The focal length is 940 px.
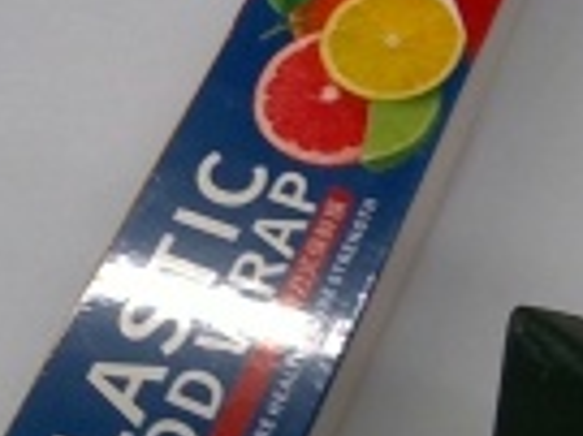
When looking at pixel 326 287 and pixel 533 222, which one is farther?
pixel 533 222

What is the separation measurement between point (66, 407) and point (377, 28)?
10.2 cm

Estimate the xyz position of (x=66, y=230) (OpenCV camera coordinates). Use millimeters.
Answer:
(-60, 3, 245)

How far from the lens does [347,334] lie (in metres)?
0.173

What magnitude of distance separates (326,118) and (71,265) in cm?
8.4

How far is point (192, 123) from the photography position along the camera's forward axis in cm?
19.6

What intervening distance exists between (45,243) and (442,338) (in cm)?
10.3

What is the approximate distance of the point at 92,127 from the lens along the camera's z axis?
0.859 feet

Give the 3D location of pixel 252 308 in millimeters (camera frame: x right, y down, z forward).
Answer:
(-8, 17, 175)

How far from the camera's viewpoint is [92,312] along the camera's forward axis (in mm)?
174

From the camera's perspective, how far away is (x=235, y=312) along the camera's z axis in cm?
17.4

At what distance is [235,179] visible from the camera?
18.9 cm

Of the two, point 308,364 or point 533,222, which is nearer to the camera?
point 308,364

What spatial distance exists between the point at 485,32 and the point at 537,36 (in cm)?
7.2

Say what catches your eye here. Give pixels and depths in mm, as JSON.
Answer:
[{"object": "plastic food wrap box", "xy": [222, 373], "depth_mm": 169}]

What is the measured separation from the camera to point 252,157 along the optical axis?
0.192m

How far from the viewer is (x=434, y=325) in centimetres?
23.0
